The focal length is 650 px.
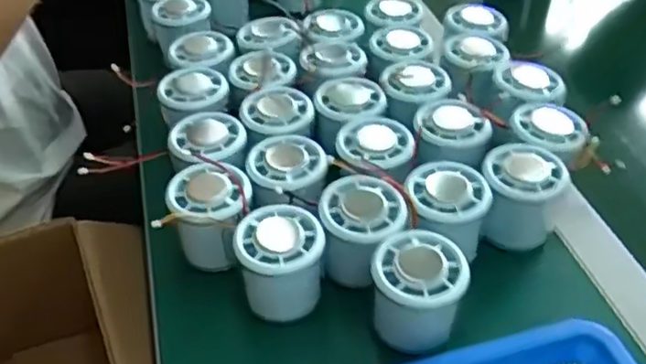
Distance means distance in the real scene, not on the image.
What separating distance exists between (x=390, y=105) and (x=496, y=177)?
110mm

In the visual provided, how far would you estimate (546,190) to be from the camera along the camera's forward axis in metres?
0.43

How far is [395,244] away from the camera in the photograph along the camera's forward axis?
0.40m

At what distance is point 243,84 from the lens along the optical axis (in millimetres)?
537

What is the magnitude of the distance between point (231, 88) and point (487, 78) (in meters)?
0.22

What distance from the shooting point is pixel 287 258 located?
1.298ft

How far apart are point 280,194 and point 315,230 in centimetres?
4.2

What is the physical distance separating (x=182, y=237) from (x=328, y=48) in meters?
0.23

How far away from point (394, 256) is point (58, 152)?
1.931 feet

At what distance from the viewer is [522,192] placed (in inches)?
17.04

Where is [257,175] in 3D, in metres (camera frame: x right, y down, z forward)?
(-0.046, -0.005, 0.450)

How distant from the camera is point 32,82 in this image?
0.72 m

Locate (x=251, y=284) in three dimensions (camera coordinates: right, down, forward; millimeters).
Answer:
(-45, 64, 401)

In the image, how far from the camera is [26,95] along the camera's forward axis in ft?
2.37

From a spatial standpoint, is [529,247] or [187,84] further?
[187,84]

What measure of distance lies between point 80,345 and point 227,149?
40.3 centimetres

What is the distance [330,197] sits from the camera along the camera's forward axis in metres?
0.43

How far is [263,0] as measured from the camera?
686 millimetres

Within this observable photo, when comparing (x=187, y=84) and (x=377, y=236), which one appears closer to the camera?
(x=377, y=236)

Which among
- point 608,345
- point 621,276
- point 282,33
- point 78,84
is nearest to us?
point 608,345

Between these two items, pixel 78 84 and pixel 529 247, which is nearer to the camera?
pixel 529 247

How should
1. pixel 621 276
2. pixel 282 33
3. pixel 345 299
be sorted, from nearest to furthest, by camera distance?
pixel 345 299 → pixel 621 276 → pixel 282 33

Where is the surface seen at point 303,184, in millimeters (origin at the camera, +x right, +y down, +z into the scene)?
(-14, 2, 448)
